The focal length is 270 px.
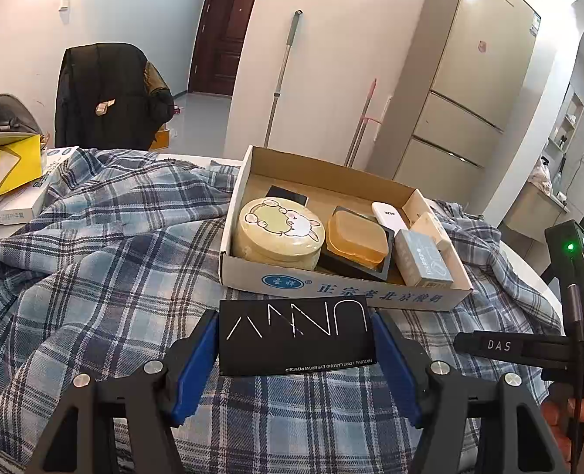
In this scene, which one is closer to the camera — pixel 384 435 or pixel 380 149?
pixel 384 435

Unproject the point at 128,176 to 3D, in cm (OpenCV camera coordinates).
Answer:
(-18.3, -6.8, 25.4)

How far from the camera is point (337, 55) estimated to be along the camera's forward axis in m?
1.287

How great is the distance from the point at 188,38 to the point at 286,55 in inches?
112.74

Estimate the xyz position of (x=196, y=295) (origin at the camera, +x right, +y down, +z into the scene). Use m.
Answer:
(-0.074, 0.045, 0.194)

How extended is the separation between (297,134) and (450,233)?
1.426 meters

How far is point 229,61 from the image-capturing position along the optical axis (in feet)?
11.053

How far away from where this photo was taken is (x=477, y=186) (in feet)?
4.125

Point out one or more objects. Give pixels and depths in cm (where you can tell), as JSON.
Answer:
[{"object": "cardboard box", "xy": [341, 291]}, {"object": "grey carton", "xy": [422, 258], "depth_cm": 23.6}, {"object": "dark jacket", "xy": [101, 93], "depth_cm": 91.0}, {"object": "orange case", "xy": [357, 240], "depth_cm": 23.2}, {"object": "fridge", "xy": [470, 93], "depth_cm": 93.6}, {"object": "round cream tin", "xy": [277, 234], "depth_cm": 19.4}]

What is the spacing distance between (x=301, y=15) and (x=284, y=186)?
1.440m

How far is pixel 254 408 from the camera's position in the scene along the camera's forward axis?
5.39 inches

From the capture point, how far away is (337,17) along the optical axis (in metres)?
1.132

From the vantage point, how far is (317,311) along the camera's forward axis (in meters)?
0.115

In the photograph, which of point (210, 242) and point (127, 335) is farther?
point (210, 242)

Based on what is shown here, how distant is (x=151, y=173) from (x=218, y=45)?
13.783 feet

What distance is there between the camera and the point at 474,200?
1533 mm

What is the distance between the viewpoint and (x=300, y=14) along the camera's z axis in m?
1.129

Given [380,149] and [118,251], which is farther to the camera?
[380,149]
